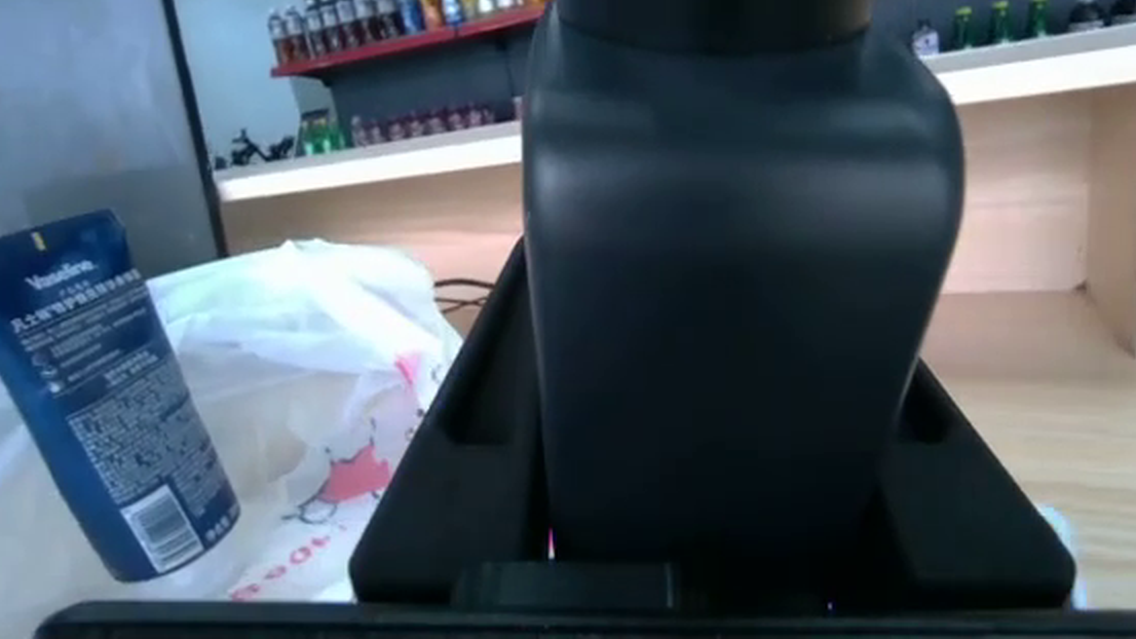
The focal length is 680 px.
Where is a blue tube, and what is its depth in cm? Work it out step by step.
Pixel: (101, 411)
Opposite edges: (26, 230), (169, 572)
Size in pixels = √((169 − 26)² + (572 − 230)²) = 371 px
Actual size ≈ 17.1 cm
Distance from the camera = focal length × actual size / size in pixels = 680 × 17.1 / 371 = 31.3 cm
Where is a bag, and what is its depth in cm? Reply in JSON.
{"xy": [331, 344], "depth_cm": 41.7}
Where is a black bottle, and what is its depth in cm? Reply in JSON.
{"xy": [740, 208], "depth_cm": 5.2}
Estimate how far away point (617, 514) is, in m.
0.073
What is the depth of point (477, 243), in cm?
65.1
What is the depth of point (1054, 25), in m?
1.481
